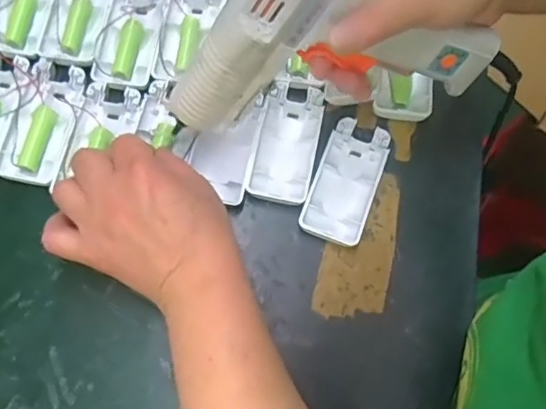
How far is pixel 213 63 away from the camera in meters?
0.338

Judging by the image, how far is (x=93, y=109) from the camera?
0.420 m

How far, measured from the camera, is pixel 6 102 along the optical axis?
414 mm

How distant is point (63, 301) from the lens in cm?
37.7

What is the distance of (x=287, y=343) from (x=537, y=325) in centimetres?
16.7

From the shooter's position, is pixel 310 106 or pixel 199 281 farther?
pixel 310 106

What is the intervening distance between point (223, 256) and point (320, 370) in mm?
115

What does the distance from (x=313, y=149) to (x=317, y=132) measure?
14mm

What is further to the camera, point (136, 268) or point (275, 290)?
point (275, 290)

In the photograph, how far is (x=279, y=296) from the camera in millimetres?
386

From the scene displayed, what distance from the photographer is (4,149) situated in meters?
0.398

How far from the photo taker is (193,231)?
1.062ft

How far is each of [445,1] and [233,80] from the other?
13.4 centimetres

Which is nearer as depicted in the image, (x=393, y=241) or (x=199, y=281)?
(x=199, y=281)

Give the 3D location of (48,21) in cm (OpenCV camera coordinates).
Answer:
(-18.0, -14.8, 43.5)

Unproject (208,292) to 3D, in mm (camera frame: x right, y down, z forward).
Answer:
(-37, 51, 313)

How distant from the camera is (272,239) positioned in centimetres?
40.2

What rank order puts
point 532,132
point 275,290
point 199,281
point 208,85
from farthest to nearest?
point 532,132 > point 275,290 > point 208,85 > point 199,281

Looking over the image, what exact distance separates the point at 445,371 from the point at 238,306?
158 mm

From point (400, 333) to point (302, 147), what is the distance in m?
0.154

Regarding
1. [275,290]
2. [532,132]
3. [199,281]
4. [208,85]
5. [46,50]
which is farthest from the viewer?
[532,132]

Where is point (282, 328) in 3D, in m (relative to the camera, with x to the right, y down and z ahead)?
(0.007, 0.086, 0.378)

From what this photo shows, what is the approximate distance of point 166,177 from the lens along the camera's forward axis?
1.091ft
